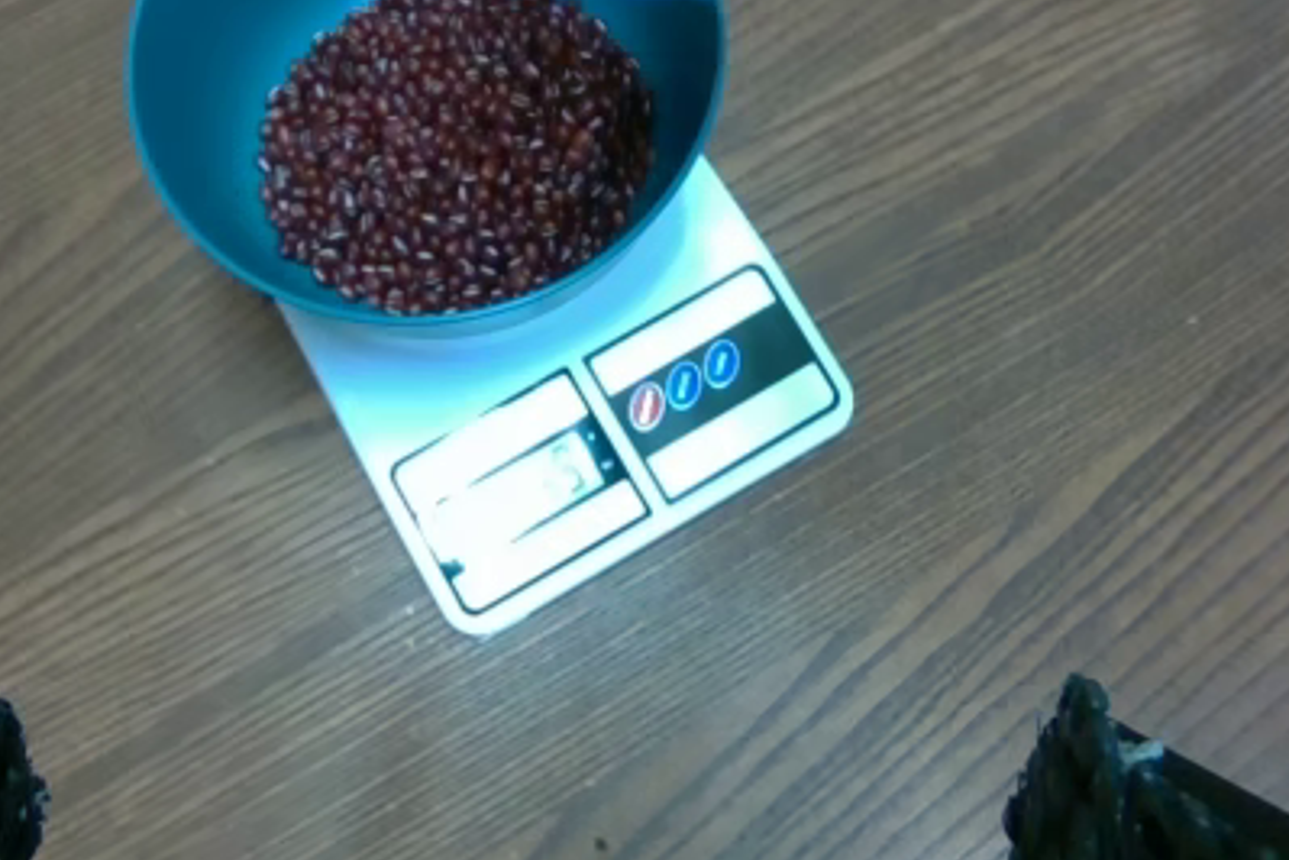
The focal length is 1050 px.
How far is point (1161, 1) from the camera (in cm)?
39.3
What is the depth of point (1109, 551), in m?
0.342
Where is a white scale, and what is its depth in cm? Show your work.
Position in the image: (554, 434)
Edges: (373, 480), (777, 262)
Size in pixels = sqrt((777 - 373)^2 + (480 - 262)^2) = 459 px
Physical size ≈ 15.2 cm
Distance = focal length * physical size / size in pixels = 1050 * 15.2 / 459 = 34.8 cm
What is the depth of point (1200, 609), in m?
0.336
